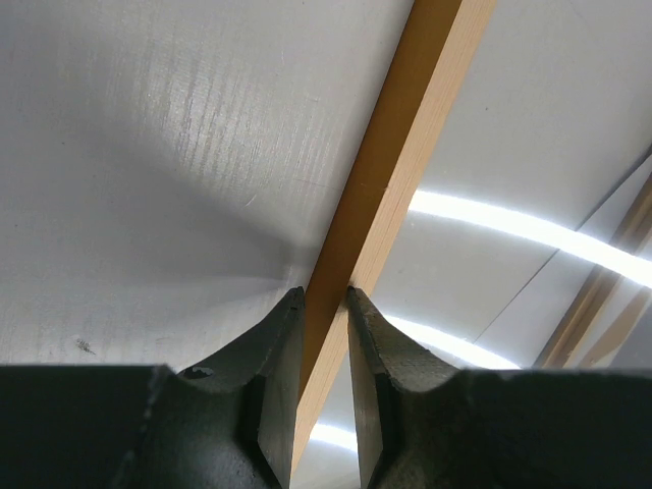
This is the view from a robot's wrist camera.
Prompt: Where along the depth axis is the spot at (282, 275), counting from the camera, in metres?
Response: about 0.145 m

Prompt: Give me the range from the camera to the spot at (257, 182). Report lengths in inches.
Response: about 4.8 in

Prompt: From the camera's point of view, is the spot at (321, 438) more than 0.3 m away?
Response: no

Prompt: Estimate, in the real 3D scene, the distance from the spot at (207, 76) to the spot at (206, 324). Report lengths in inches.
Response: about 3.1 in

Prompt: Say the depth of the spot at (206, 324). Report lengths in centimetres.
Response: about 13.6 cm

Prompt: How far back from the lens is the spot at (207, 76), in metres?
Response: about 0.101 m

